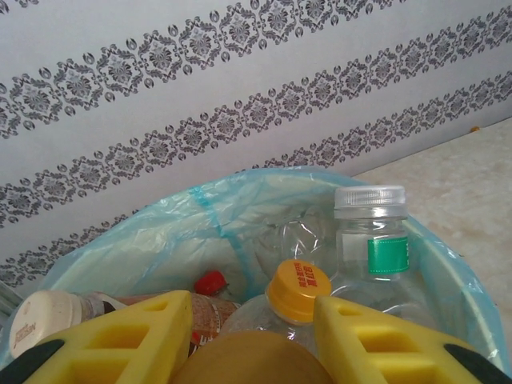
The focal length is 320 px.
<question>Tell me the coordinates of the white-capped bottle in the camera's frame of reference, where the axes are x forward, y left, z up, in millimetres.</question>
<answer>(145, 97, -60)</answer>
<question>With axes x forward, y left, z up, give the vector in millimetres that goes from the camera to the turquoise liner.</question>
<answer>(275, 16, -12)</answer>
<question>Taking the camera as the origin, where is the green label? Express it as x, y, z in millimetres along x forward, y left, z up.</question>
<answer>(173, -68, -27)</answer>
